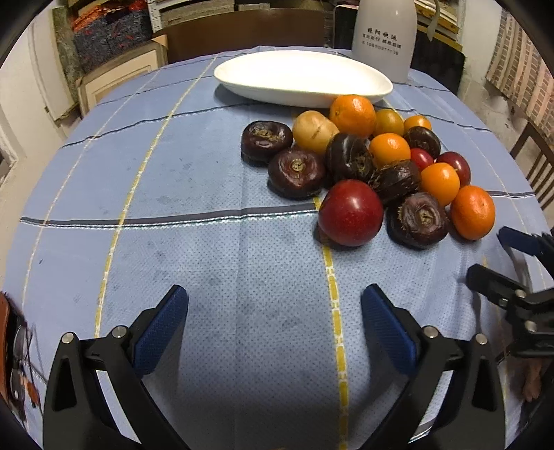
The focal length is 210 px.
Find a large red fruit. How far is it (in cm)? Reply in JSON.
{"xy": [350, 213], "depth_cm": 10.4}
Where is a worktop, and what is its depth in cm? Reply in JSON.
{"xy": [173, 173], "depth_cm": 17.0}
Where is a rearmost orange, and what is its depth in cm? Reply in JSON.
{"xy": [353, 115], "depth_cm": 15.7}
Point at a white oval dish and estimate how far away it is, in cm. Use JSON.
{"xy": [301, 77], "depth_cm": 27.5}
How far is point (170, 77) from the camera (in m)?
0.350
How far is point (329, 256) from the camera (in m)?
0.126
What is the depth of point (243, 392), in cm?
8.5
